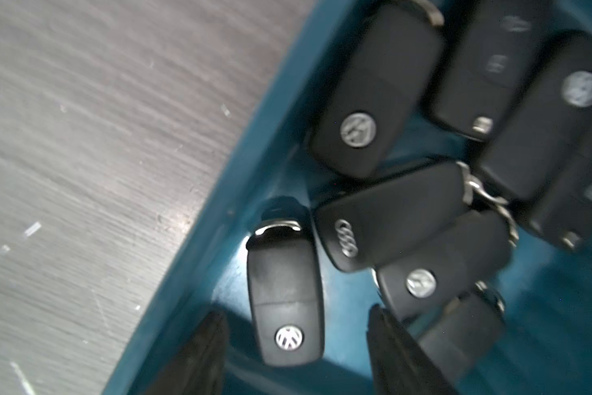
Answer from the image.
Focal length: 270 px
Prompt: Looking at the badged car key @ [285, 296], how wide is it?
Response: 3.1 centimeters.

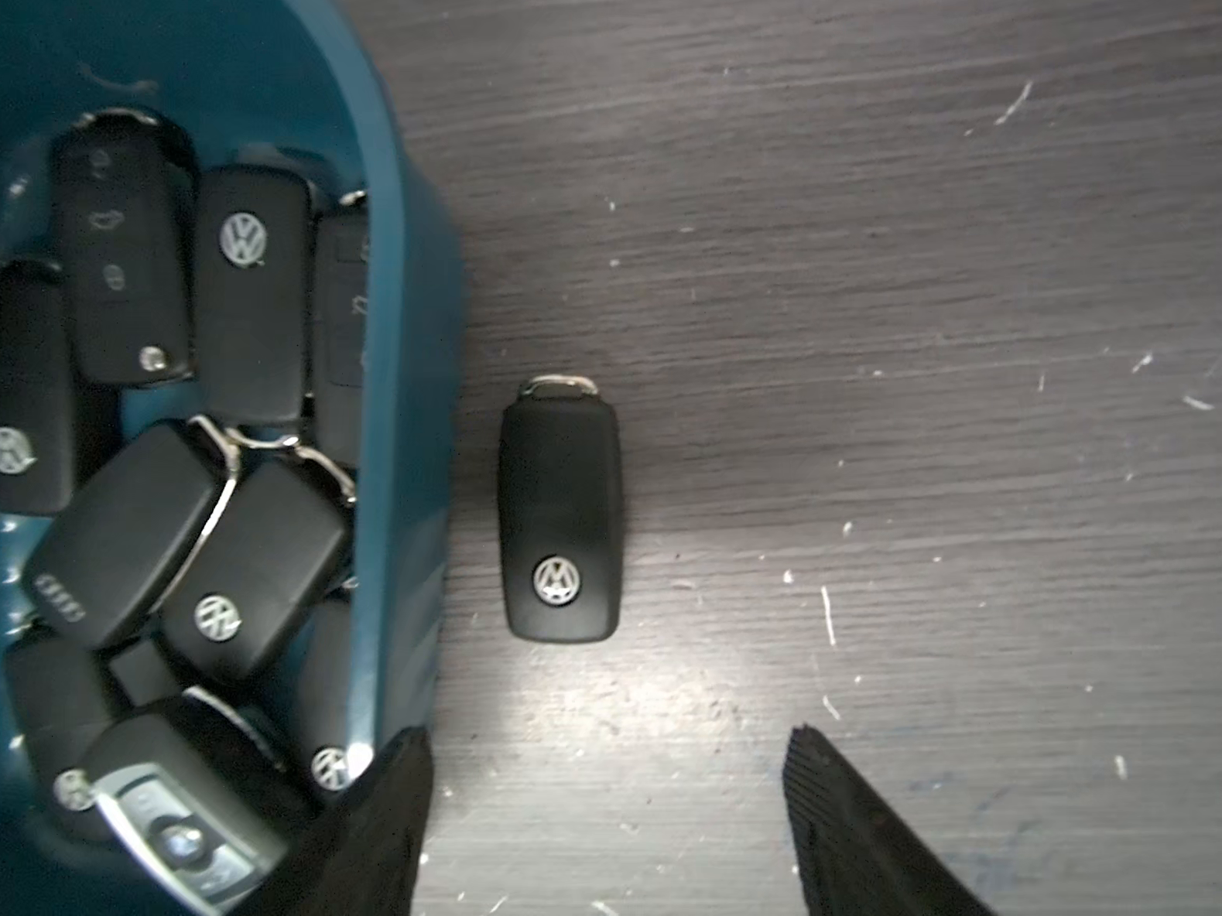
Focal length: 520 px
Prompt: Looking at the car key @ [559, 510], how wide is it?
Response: 3.4 centimeters.

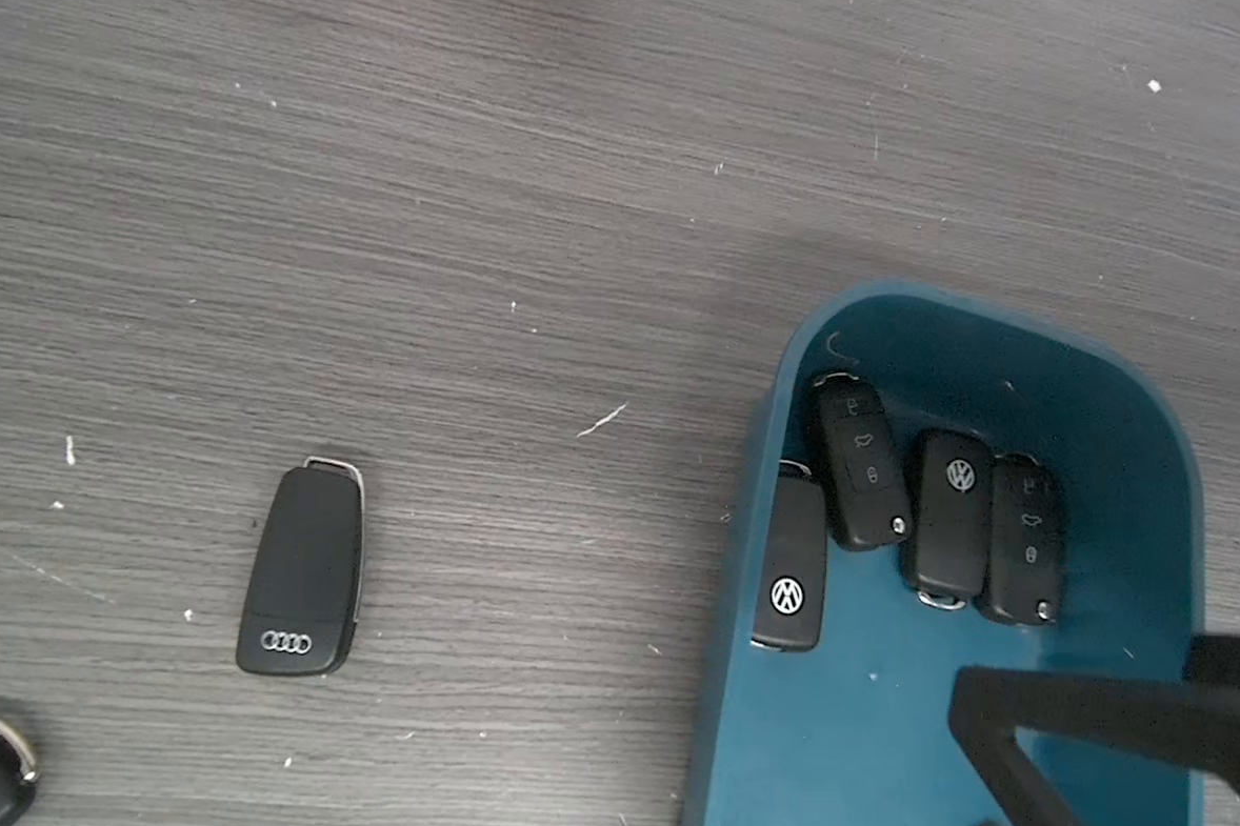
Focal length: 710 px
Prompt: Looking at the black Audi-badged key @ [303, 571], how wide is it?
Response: 3.5 centimeters.

